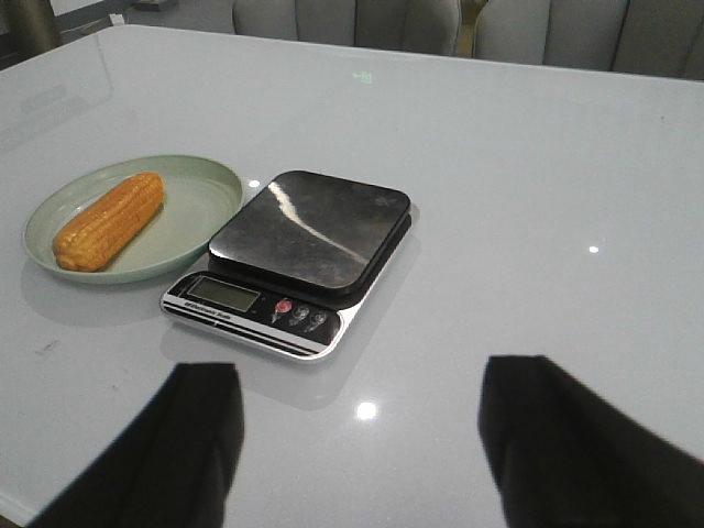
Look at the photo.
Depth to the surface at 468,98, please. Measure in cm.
73.9 centimetres or so.

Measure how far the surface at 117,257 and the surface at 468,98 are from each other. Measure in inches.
My estimate is 19.5 inches.

